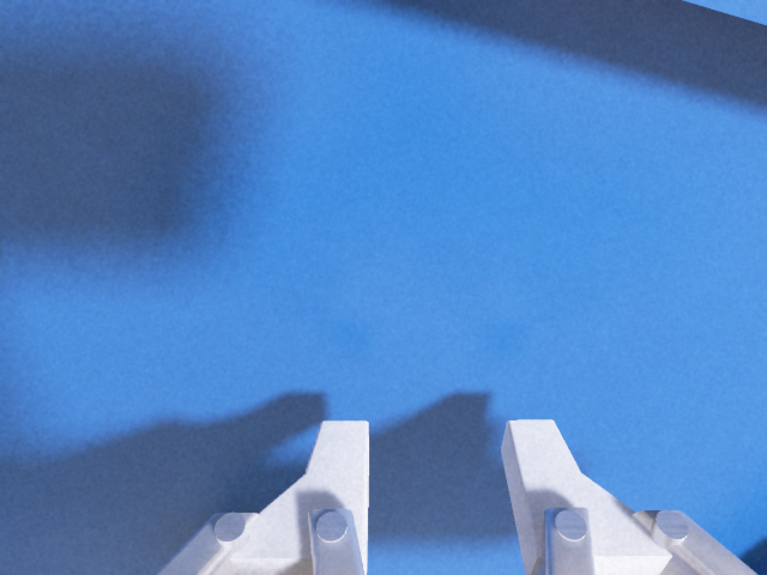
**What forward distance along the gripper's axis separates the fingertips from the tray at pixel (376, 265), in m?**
0.014 m ahead.

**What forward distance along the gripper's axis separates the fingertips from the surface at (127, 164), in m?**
0.015 m ahead.

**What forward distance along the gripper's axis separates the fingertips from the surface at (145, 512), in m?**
0.014 m ahead.

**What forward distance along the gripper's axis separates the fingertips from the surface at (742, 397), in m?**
0.012 m ahead.

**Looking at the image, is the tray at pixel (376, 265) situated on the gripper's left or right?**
Confirmed: left.

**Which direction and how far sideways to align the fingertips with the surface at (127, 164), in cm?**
4.9 cm left, more or less.

